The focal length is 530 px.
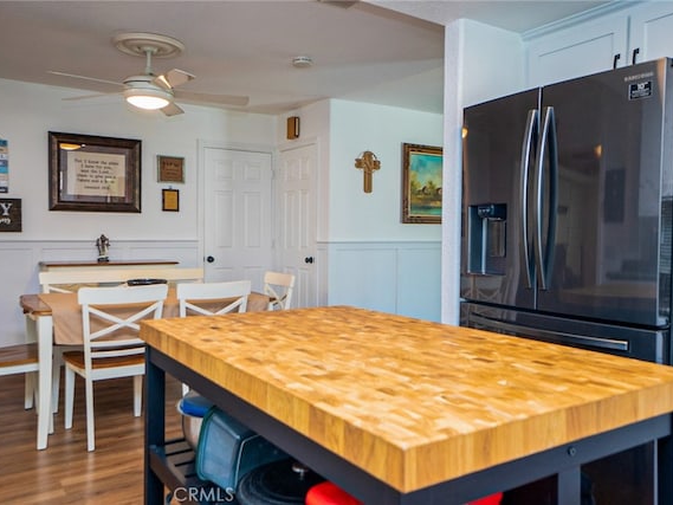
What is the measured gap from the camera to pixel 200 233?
16.8 ft

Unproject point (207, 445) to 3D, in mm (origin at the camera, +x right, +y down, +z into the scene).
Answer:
(-285, 426, 1177)

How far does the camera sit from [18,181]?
169 inches

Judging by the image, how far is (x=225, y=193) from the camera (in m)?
5.28

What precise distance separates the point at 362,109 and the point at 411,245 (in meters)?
1.42

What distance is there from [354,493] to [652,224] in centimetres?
162

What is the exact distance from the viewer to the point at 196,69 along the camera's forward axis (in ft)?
13.0

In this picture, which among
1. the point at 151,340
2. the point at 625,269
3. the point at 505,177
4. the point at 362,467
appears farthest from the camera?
the point at 505,177

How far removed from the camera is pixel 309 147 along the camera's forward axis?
5.11m

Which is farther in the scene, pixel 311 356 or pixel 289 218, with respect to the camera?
pixel 289 218

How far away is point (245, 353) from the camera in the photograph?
41.2 inches

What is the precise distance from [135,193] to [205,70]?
1380 millimetres

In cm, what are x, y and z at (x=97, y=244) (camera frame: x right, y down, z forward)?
(-205, -7, 456)

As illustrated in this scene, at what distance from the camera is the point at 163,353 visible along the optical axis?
1277mm

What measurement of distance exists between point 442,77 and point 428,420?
3961mm

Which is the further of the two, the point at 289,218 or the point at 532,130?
the point at 289,218

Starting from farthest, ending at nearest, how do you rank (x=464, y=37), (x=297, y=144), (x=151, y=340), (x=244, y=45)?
1. (x=297, y=144)
2. (x=244, y=45)
3. (x=464, y=37)
4. (x=151, y=340)

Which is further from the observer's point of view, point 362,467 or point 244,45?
point 244,45

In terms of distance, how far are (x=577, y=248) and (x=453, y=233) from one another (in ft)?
2.80

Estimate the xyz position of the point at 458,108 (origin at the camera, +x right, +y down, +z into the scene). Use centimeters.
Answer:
(63, -75, 278)

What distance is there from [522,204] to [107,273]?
117 inches

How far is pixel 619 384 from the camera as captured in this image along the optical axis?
830 mm

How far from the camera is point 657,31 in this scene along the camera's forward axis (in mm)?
2357
